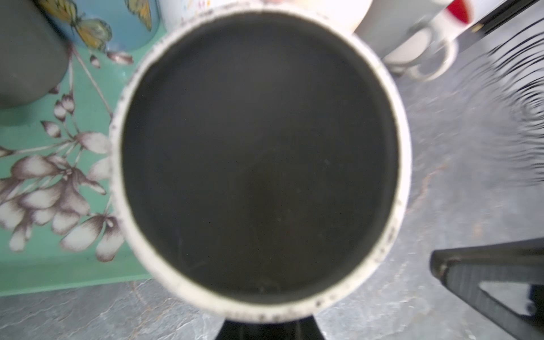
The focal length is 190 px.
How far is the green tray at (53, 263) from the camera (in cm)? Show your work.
True size: about 17.0 cm
Edges: (82, 47), (82, 286)
Size in pixels = 286 - 47 = 239 px
Depth = focal length * true size / size in pixels = 190 * 17.0 / 239 = 13.5 cm
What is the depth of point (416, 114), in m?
0.291
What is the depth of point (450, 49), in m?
0.235
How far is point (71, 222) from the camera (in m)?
0.131
